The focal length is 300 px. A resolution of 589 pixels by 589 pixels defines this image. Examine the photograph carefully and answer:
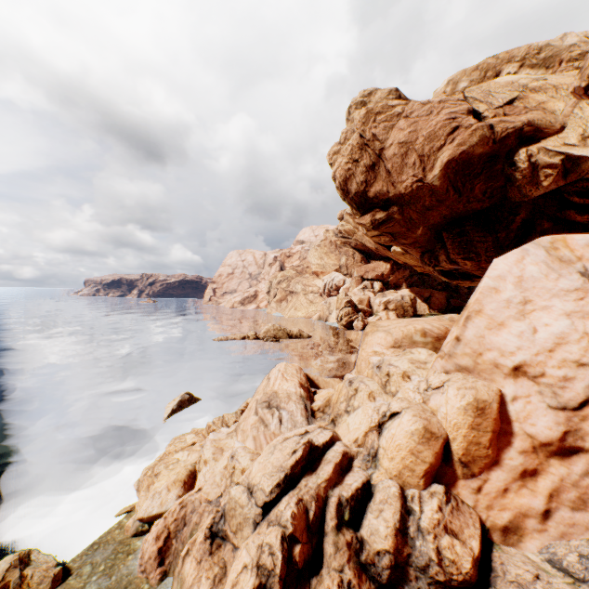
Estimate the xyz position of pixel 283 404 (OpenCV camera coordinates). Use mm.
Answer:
(-381, 3979, 10734)

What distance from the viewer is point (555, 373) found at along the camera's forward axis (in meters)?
7.40

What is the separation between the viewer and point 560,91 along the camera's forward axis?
29741 millimetres

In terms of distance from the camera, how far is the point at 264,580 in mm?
5938

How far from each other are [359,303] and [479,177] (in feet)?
136

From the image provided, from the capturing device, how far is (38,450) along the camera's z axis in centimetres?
1655

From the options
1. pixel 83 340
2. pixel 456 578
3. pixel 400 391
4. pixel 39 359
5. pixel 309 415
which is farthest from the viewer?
pixel 83 340

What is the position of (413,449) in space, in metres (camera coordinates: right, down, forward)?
(2.98, 3.86, 7.41)

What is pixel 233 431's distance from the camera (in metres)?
11.7

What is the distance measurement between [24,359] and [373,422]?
4380 centimetres

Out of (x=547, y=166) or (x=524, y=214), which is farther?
(x=524, y=214)

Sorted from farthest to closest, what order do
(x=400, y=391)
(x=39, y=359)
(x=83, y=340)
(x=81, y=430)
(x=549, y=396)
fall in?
(x=83, y=340) → (x=39, y=359) → (x=81, y=430) → (x=400, y=391) → (x=549, y=396)

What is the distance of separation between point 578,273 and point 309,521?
9066 millimetres

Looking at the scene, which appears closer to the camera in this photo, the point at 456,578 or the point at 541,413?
the point at 456,578

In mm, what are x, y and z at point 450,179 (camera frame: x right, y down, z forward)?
(16699, -12290, 31820)

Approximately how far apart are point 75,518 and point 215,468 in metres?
6.97

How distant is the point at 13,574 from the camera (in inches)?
349

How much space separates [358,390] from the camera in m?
10.0

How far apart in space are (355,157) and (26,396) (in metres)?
42.2

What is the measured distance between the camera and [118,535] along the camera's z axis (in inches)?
426

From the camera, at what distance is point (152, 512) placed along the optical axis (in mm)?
9920

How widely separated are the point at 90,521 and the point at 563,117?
46.4 m

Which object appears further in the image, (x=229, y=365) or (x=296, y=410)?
(x=229, y=365)
